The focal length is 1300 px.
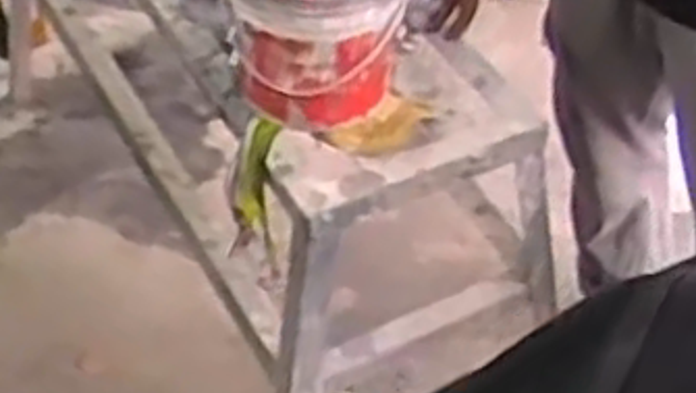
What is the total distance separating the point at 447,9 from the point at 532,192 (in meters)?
0.243

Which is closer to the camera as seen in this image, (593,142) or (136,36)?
(593,142)

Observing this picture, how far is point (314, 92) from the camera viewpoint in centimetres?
137.4

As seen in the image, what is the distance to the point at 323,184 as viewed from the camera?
4.351 ft

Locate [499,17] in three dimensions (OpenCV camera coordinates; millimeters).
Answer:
(311, -367, 2667)

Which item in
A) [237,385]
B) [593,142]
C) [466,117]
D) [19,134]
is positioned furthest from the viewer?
[19,134]

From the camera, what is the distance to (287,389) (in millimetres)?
1556

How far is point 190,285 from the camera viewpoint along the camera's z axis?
202.1cm

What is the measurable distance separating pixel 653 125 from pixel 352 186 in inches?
16.64

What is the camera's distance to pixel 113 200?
2.179 meters

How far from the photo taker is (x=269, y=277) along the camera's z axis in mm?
1447

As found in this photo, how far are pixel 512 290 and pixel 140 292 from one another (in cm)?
68.9

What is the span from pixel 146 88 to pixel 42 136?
19.8 centimetres

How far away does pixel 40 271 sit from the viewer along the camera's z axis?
6.704 feet

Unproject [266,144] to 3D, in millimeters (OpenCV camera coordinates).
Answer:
(-87, -56, 1413)

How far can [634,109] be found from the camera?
1.516 m

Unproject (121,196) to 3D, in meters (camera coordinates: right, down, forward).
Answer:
(-0.374, 0.000, 2.169)

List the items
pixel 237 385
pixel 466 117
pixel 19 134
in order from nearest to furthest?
pixel 466 117, pixel 237 385, pixel 19 134

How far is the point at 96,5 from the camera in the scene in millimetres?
2453

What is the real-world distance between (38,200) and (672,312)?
6.763ft

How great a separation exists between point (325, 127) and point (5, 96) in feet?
3.877

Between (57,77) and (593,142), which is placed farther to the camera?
(57,77)
